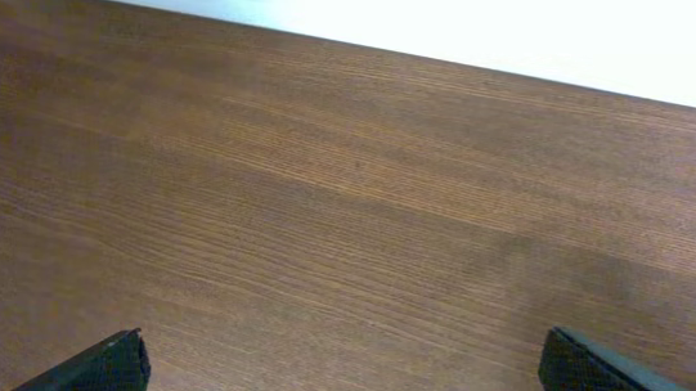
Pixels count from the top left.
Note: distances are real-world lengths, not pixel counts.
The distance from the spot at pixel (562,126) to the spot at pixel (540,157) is 3.7 cm.
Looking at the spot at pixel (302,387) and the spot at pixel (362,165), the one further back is the spot at pixel (362,165).
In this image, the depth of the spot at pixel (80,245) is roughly 37.9 cm.
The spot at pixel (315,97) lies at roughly 40.3 cm from the camera.
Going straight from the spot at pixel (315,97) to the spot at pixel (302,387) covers 25.8 cm.
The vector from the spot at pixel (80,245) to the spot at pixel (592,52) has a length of 47.8 cm.
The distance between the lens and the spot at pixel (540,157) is 36.5 cm.
